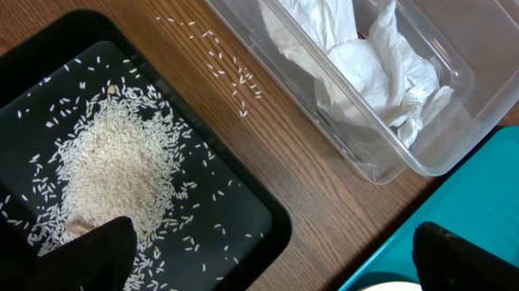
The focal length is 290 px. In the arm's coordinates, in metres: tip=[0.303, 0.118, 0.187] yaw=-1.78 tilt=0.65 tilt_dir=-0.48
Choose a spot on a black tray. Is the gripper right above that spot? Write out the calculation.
Black tray: pixel (82, 35)
Going straight down, the gripper lands at: (234, 197)
Gap right in the image ≈ -0.152 m
Gap up in the image ≈ 0.154 m
Image right, in the arm's axes = (cos(yaw), sin(yaw)) = (cos(-1.78), sin(-1.78)) = (-0.208, -0.978)
Image up, in the arm's axes = (-sin(yaw), cos(yaw)) = (0.978, -0.208)
Move = gap right * image right + gap up * image up = -0.152 * (-0.208, -0.978) + 0.154 * (0.978, -0.208) = (0.182, 0.117) m
Target = tip + move = (0.303, 0.118) + (0.182, 0.117) = (0.485, 0.235) m
Length of the move = sqrt(0.182^2 + 0.117^2) = 0.216 m
Lined up (within 0.02 m)? 0.216 >= 0.02, so no
